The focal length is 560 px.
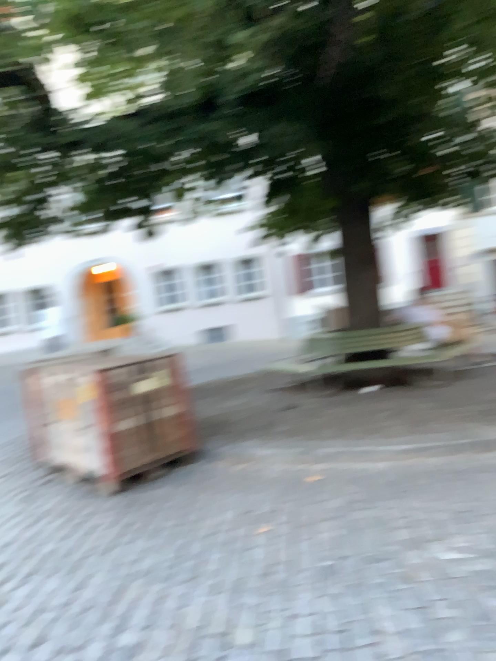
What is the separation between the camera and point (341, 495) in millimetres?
3520

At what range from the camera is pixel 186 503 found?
3.73m

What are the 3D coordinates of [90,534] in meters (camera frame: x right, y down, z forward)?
(-0.96, 1.30, 3.43)

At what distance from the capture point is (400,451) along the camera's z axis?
415cm

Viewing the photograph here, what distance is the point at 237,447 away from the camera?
15.7 feet

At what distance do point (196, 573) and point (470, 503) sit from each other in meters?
1.59

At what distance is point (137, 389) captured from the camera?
14.3 ft

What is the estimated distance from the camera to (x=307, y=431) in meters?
4.95

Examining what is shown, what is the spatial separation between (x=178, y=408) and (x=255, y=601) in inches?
84.8

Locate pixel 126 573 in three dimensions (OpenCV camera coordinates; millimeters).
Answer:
(-618, 1285, 2857)

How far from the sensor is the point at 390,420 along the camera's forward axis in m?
4.93

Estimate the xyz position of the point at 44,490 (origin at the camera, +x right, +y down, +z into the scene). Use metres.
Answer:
(-1.60, 1.32, 4.39)

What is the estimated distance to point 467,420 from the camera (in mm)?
4621

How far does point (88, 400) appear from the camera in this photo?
4242 mm

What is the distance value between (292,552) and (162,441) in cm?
176

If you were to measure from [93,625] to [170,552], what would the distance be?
69cm

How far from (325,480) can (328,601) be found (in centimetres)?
147
